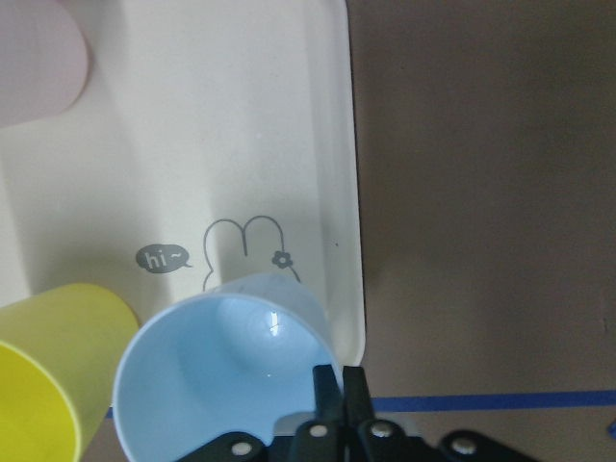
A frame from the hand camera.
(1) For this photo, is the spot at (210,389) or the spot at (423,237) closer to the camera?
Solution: spot at (210,389)
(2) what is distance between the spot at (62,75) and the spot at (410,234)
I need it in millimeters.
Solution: 174
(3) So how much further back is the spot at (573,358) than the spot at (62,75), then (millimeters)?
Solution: 59
